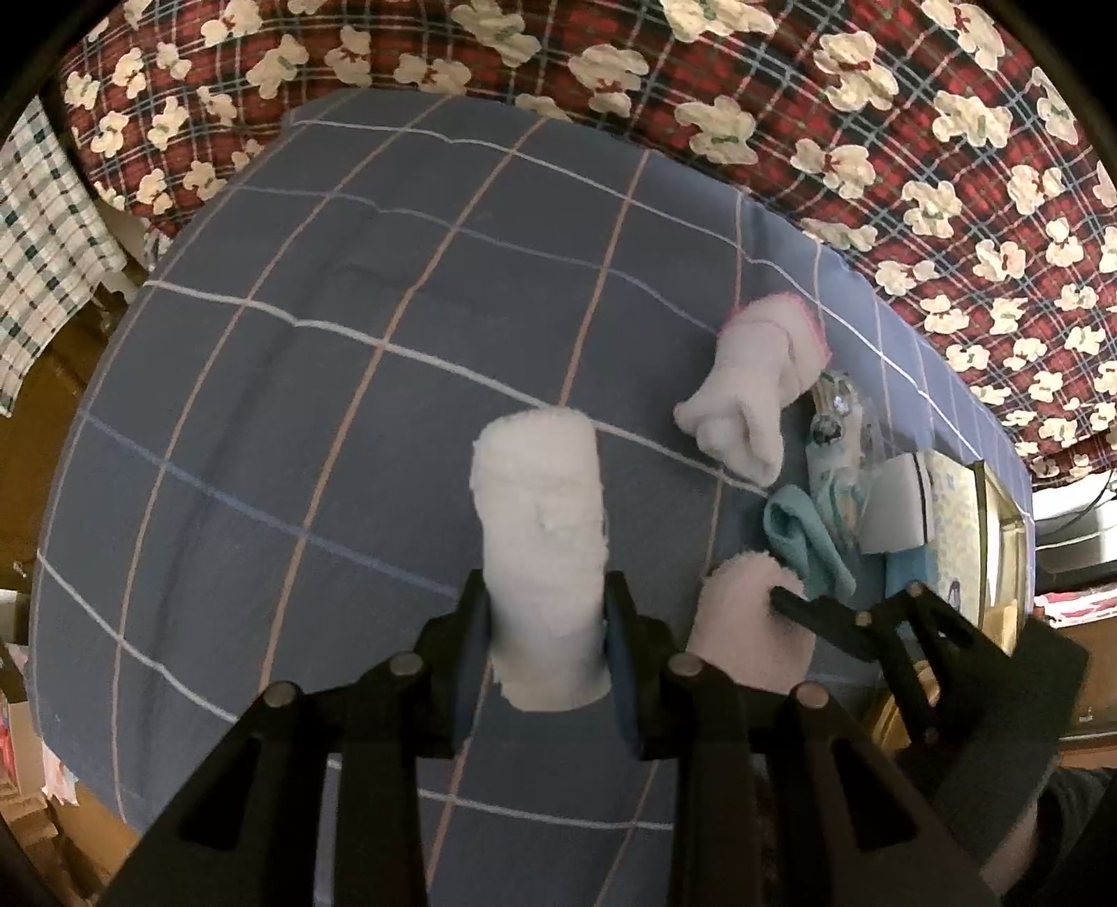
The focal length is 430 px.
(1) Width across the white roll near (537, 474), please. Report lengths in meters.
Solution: ~0.032 m
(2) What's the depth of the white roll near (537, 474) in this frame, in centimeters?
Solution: ~10.5 cm
